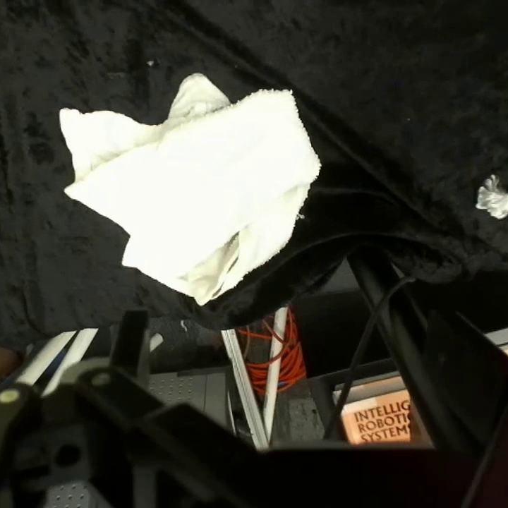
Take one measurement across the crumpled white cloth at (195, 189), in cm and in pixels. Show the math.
True size ≈ 17.1 cm
Opposite edges: (102, 215), (317, 157)
Apparent size = √((317 - 102)² + (215 - 157)²) = 223 px
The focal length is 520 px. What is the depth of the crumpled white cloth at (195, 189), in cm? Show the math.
Depth = focal length · true size / apparent size = 520 · 17.1 / 223 = 39.9 cm
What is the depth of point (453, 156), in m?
0.414
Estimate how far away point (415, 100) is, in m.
0.400
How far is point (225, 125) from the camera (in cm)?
36.3
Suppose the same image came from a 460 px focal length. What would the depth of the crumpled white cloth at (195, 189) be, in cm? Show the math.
Depth = focal length · true size / apparent size = 460 · 17.1 / 223 = 35.3 cm
